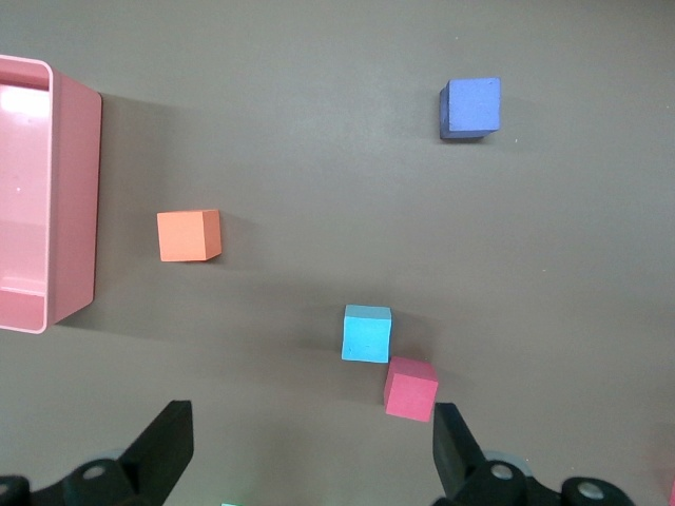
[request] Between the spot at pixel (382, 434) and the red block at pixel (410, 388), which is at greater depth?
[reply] the spot at pixel (382, 434)
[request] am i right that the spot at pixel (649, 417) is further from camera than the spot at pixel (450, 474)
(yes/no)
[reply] yes
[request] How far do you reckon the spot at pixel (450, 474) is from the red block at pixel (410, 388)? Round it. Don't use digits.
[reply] seventeen inches
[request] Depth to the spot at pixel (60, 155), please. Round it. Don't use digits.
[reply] nineteen inches
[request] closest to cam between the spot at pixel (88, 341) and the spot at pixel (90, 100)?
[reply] the spot at pixel (90, 100)
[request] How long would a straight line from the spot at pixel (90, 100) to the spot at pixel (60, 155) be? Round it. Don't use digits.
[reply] four inches
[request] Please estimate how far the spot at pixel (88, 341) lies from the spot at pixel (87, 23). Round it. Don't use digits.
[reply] eighteen inches
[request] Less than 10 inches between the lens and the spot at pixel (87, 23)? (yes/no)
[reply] no
